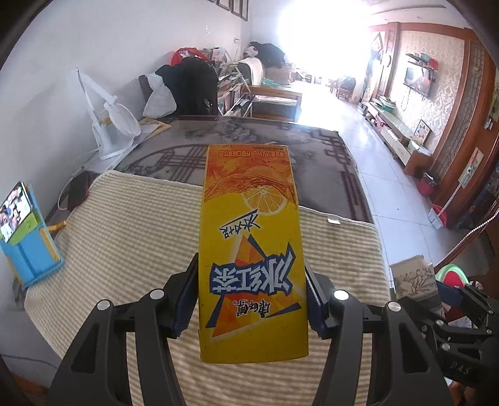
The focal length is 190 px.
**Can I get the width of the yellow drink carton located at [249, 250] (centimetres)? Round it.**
5

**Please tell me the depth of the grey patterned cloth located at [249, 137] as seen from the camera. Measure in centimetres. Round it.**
57

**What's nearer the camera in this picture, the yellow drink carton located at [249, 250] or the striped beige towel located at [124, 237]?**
yellow drink carton

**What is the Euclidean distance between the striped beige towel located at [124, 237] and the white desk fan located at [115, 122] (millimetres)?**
404

